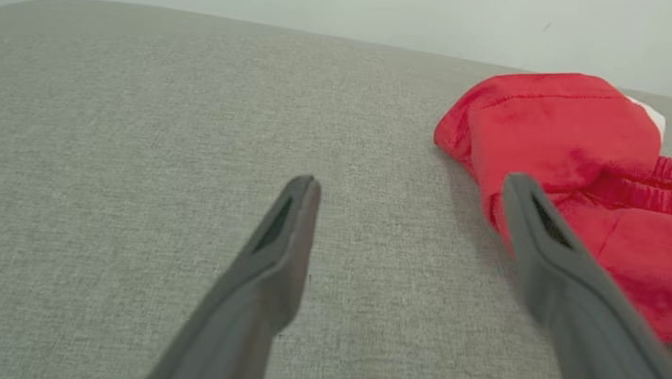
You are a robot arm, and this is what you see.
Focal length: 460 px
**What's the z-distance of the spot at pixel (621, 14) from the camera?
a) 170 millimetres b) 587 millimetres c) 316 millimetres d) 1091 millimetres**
b

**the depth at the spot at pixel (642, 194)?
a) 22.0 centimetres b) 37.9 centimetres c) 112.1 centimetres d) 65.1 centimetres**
a

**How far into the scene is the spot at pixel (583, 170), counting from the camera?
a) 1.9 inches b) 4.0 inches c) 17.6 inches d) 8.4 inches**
d

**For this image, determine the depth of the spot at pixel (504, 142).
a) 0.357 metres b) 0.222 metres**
b

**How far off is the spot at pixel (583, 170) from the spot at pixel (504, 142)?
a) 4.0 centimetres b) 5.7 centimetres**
a

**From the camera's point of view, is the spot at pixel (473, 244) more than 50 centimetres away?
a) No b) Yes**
a

